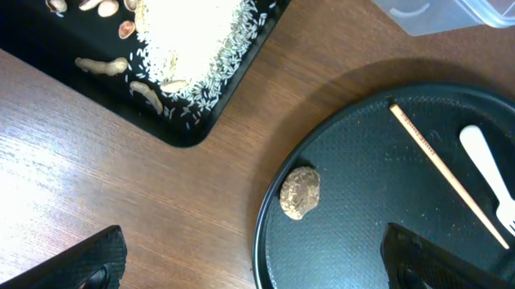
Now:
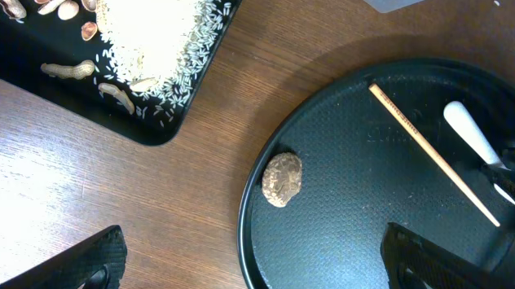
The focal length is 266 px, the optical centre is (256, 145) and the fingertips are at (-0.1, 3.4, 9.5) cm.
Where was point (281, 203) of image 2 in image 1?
[298, 216]
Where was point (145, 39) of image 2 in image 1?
[181, 42]
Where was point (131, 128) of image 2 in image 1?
[158, 127]
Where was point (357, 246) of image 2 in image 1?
[367, 260]
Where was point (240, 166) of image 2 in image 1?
[260, 173]
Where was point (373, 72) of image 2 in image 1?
[395, 94]
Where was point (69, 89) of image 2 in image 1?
[100, 84]
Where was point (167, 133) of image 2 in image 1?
[193, 135]
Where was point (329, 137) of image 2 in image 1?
[347, 154]
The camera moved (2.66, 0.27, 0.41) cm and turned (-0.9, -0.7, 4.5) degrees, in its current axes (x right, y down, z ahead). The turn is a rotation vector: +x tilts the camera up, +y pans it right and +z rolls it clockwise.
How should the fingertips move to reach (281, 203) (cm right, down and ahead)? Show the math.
In image 1: (298, 216)
Lens distortion: small
With the camera's turn undone = (298, 216) rotated by (0.9, 0.7, -4.5) degrees = (306, 208)
Disparity in x = 306 - 281 = 25 px
Pixels from centre = 306 - 256 = 50 px
Depth = (focal length * move right - pixels from centre * move ahead) / disparity = (266 * 2.66 - 50 * 0.41) / 25 = (707.56 - 20.5) / 25 = 687.06 / 25 = 27.5 cm
Right of the camera = (x - centre x) * depth / focal length = (281 - 256) * 27.5 / 266 = 2.6 cm
Down from the camera = (y - centre y) * depth / focal length = (203 - 145) * 27.5 / 266 = 6.0 cm
From the fingertips = (right, down, depth) - fingertips = (2.6, 6.0, 27.5) - (-0.1, 3.4, 9.5) = (2.7, 2.6, 18.0) cm
Between the fingers? no
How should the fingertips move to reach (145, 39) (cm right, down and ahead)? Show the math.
In image 1: (181, 42)
Lens distortion: small
With the camera's turn undone = (181, 42) rotated by (0.9, 0.7, -4.5) degrees = (176, 44)
Disparity in x = 176 - 145 = 31 px
Pixels from centre = 176 - 256 = -80 px
Depth = (focal length * move right - pixels from centre * move ahead) / disparity = (266 * 2.66 - (-80) * 0.41) / 31 = (707.56 - (-32.8)) / 31 = 740.36 / 31 = 23.9 cm
Right of the camera ~ -10.1 cm
Down from the camera ~ -9.7 cm
From the fingertips = (right, down, depth) - fingertips = (-10.1, -9.7, 23.9) - (-0.1, 3.4, 9.5) = (-10.0, -13.1, 14.4) cm
Between the fingers? no
